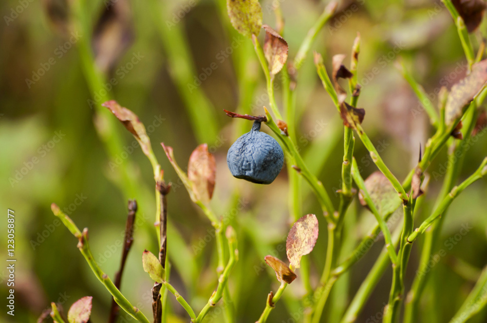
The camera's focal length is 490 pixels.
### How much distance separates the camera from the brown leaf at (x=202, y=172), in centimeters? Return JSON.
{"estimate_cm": 7.7}

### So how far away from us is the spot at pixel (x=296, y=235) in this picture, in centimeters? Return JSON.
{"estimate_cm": 6.5}

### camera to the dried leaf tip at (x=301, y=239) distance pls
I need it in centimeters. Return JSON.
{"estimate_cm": 6.4}

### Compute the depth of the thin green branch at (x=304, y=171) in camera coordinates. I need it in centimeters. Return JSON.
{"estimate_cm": 7.2}

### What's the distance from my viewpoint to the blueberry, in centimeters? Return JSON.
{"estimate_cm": 6.5}

